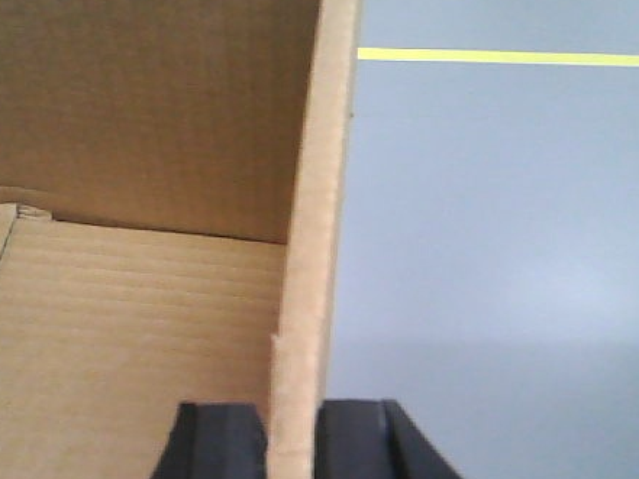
**depth from camera for point column 26, row 249
Answer in a sentence.**
From the viewpoint of this photo, point column 26, row 249 is 33.6 cm away.

**Work out how far point column 338, row 64 is from the camera's viewpoint. Answer in a sentence.**
In this image, the depth of point column 338, row 64 is roughly 12.9 cm.

**Report the depth value at point column 147, row 346. Answer in a sentence.**
As far as I can tell, point column 147, row 346 is 30.9 cm from the camera.

**Which is farther away in this picture, point column 149, row 120 or point column 97, row 225? Answer in a sentence.**
From the camera's viewpoint, the farther of point column 149, row 120 and point column 97, row 225 is point column 97, row 225.

**between point column 76, row 44 and point column 160, row 288 which is further from camera
Answer in a sentence.**
Comparing how far point column 76, row 44 and point column 160, row 288 are from the camera, the farther is point column 160, row 288.

**Now find how far point column 149, row 120 is from point column 97, row 225. Answer in a sentence.**
The distance of point column 97, row 225 from point column 149, row 120 is about 8.8 cm.

**Report the point-to-point distance between point column 147, row 346 and point column 76, row 44. Answer in a sentence.**
The vector from point column 147, row 346 to point column 76, row 44 has a length of 13.3 cm.

